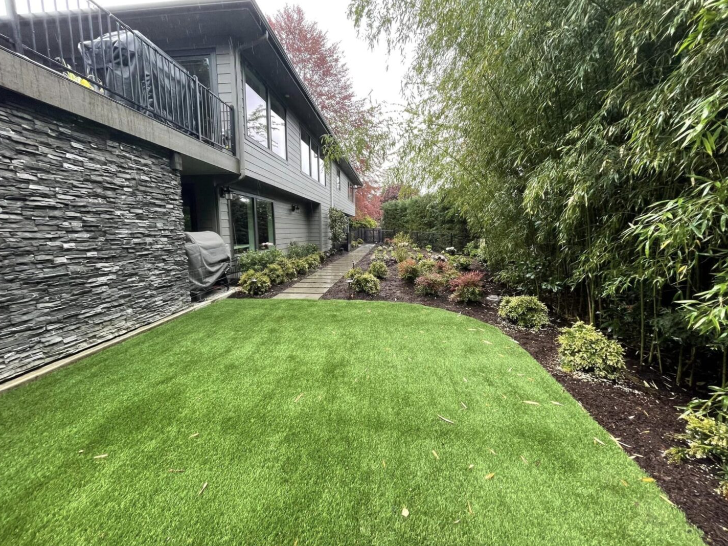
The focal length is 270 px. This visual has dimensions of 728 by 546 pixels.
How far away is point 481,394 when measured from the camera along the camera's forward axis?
2153 millimetres

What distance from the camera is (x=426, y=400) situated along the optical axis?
2069mm

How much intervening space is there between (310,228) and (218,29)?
6.56 metres

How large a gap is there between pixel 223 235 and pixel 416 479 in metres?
5.26

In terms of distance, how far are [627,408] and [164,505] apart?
9.81 ft

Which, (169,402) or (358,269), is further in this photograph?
(358,269)

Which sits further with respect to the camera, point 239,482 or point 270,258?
point 270,258

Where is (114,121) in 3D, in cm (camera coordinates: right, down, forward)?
(-259, -157, 281)

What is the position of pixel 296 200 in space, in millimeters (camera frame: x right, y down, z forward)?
(-2273, -2437, 9142)

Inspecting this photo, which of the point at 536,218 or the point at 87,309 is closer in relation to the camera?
the point at 87,309

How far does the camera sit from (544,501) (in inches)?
51.5

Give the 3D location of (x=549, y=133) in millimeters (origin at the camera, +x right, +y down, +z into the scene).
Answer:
(1928, -1447, 2832)

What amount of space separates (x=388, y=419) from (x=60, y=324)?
10.0ft

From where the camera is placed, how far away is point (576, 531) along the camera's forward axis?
118cm

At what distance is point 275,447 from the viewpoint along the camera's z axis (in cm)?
159

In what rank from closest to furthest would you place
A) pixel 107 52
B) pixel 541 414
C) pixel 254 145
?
pixel 541 414, pixel 107 52, pixel 254 145

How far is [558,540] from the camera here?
1150 mm

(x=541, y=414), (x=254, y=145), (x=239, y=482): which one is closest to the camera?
(x=239, y=482)

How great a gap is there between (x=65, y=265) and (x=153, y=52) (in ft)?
9.75

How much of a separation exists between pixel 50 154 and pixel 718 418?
516 centimetres

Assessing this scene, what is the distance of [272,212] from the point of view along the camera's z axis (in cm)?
742

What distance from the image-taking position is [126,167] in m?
3.04

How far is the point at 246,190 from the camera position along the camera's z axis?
6.07m
